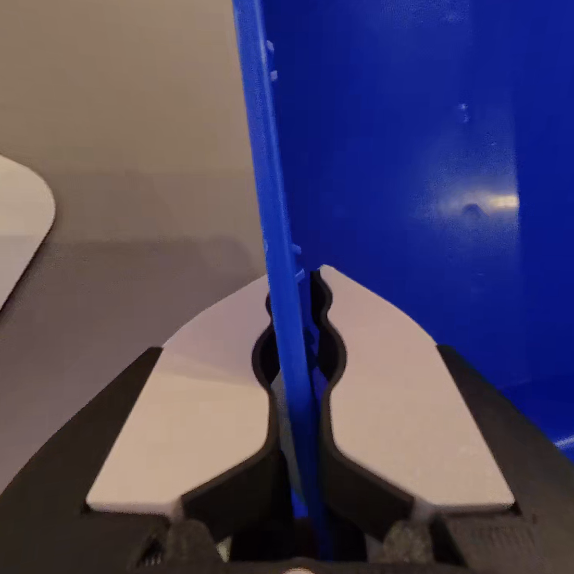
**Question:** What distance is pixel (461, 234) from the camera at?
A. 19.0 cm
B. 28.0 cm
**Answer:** A

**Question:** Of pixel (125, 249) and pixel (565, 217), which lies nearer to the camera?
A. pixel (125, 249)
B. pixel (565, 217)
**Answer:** B

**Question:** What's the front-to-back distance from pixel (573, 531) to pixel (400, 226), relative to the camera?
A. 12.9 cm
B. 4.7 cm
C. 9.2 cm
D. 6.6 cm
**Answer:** A

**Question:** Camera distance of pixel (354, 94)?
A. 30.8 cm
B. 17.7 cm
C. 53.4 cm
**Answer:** B

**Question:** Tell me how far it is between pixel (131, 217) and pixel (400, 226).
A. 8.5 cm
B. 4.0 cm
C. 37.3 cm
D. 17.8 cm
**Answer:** D

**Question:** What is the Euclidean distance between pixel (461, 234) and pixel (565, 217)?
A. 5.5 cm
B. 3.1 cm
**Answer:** A

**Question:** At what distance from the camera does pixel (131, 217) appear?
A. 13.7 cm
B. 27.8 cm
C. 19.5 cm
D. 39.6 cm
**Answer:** B

